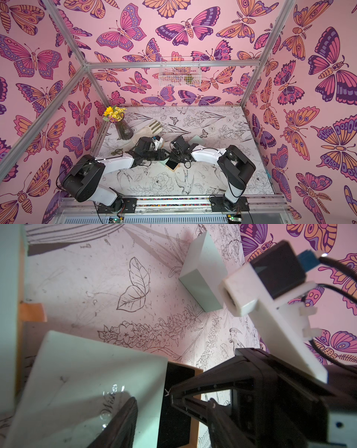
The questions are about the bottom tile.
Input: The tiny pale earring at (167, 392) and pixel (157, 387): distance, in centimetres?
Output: 3.0 centimetres
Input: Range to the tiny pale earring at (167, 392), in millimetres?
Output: 139 millimetres
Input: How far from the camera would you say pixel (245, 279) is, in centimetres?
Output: 8.9 centimetres
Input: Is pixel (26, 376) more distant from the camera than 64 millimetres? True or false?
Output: True
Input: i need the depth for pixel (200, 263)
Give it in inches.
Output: 7.3 inches
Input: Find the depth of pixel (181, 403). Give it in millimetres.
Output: 122 millimetres
